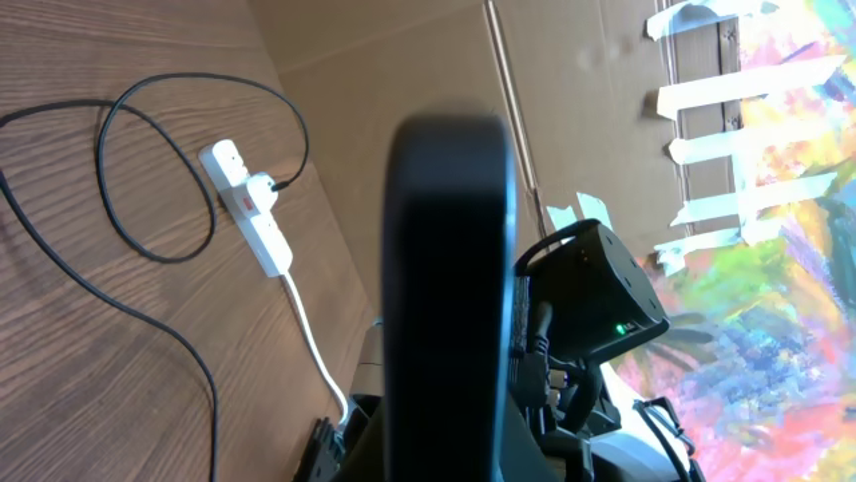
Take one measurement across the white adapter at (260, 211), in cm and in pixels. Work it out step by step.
Actual span ≈ 20.5 cm
Endpoints: (219, 142), (291, 263)
Apparent span = √((291 - 219)² + (263 - 142)²) = 141 px
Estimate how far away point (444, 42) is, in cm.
84.3
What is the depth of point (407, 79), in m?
0.873
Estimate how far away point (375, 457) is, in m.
0.071
